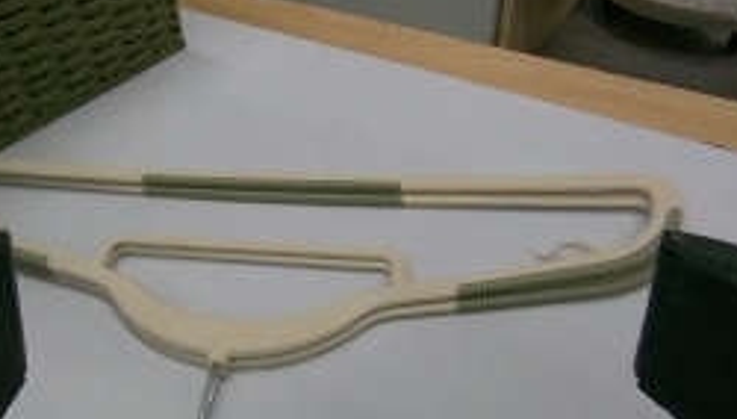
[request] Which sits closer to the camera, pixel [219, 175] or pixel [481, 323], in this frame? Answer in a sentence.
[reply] The nearer one is pixel [481, 323].
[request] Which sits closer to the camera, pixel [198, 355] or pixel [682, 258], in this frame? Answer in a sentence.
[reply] The nearer one is pixel [682, 258].
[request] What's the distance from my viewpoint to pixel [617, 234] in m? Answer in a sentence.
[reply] It's about 0.338 m away.
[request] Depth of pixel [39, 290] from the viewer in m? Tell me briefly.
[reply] Close to 0.303 m.
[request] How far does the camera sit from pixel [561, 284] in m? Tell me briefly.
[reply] About 0.304 m.
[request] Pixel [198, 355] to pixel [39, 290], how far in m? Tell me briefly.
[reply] Estimated: 0.101 m.
